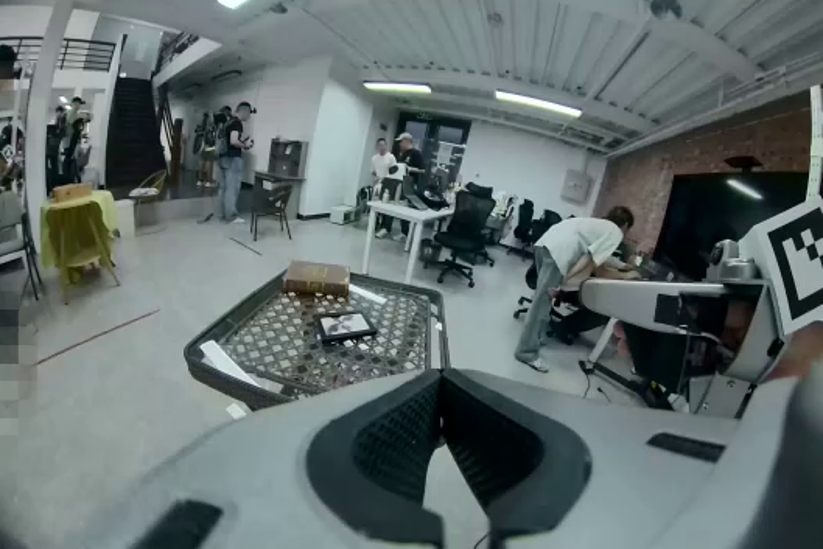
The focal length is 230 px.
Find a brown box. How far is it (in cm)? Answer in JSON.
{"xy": [316, 277], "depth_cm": 73.9}
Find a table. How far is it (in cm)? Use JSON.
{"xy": [249, 361], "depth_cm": 42.6}
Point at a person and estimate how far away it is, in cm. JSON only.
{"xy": [571, 268], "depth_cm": 155.5}
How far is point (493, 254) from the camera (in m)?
4.476
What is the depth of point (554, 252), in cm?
153.5
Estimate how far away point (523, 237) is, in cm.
489.4
